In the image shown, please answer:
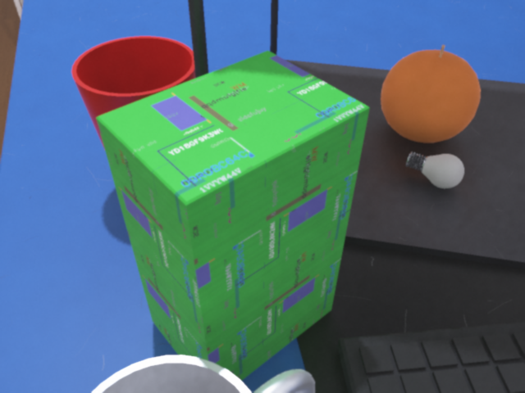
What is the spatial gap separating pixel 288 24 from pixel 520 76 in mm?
293

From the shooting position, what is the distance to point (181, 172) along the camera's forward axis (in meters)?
0.18

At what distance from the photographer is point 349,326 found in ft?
1.03

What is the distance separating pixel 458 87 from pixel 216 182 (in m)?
0.29

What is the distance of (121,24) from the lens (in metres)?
0.64

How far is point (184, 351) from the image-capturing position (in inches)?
10.96

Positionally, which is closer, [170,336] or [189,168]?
[189,168]

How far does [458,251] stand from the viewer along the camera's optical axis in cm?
35.0

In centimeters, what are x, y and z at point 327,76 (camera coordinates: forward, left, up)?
(53.1, -7.2, 13.3)

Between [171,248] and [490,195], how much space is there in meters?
0.30

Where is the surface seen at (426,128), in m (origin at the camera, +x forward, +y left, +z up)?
(0.407, -0.138, 0.057)

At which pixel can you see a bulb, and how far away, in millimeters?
[438,169], 384 millimeters

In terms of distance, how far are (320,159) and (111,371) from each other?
18.8 cm

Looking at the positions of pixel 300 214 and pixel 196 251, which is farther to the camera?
pixel 300 214

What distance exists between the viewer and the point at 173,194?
17.1 centimetres

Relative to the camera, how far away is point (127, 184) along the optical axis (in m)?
0.21

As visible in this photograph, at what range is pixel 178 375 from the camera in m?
0.21

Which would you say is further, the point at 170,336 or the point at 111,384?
the point at 170,336
